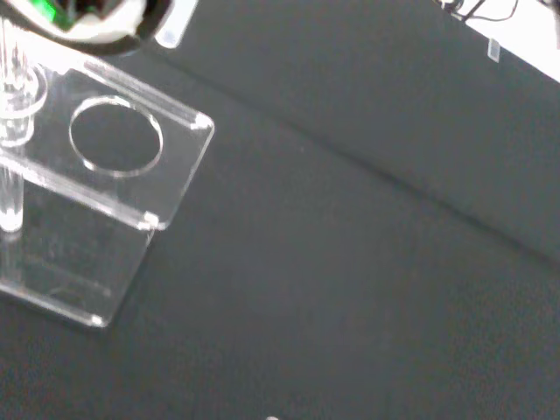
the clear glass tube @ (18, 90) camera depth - 10.3 inches
